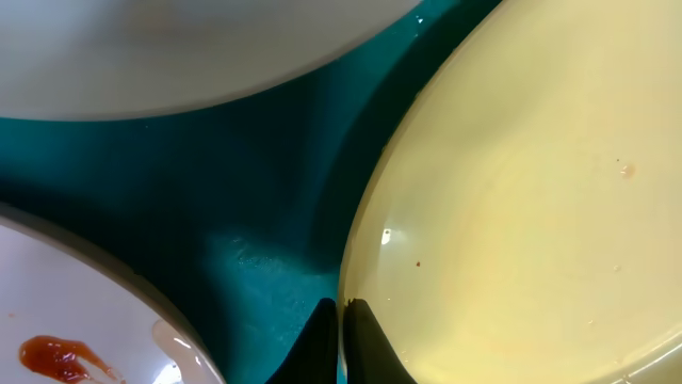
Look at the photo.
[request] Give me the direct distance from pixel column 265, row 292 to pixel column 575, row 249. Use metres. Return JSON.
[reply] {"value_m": 0.099}
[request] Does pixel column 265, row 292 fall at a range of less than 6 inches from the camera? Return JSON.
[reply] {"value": true}
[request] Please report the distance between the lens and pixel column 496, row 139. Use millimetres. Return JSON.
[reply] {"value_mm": 91}
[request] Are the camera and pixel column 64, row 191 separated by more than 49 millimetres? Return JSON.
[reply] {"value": true}
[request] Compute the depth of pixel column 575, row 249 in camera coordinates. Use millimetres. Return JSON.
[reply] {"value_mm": 109}
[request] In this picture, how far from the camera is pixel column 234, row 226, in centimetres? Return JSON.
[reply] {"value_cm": 9.6}
